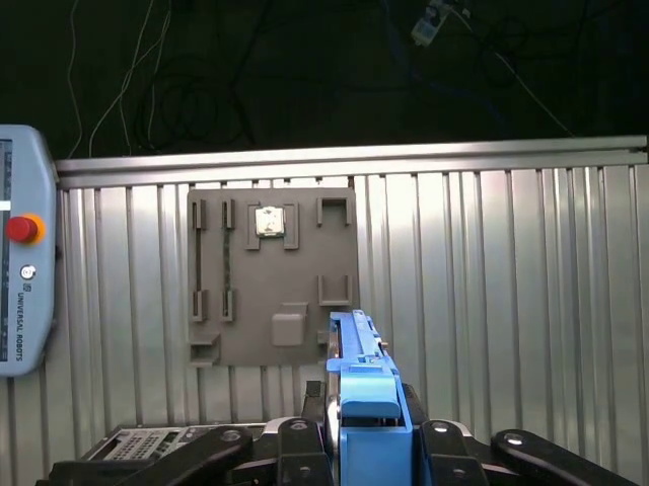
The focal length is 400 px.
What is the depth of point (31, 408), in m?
0.50
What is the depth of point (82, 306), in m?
0.50
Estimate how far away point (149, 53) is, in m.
1.33
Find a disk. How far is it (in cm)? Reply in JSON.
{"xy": [360, 389], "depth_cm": 11.4}
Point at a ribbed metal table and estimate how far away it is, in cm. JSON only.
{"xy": [507, 304], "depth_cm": 50.7}
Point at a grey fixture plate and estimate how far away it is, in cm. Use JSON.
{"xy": [273, 274], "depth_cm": 49.4}
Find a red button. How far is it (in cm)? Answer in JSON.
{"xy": [20, 229], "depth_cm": 44.4}
